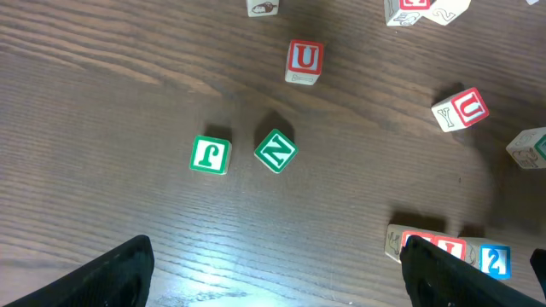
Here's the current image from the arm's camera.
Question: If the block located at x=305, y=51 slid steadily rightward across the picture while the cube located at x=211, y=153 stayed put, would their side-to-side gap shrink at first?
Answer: no

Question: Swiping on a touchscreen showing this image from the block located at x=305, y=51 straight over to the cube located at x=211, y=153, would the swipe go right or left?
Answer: left

